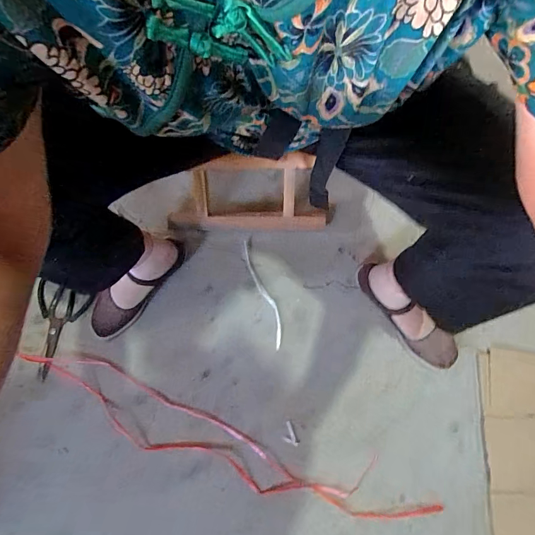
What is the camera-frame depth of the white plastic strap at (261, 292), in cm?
67.7
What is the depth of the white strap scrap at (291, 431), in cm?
61.1
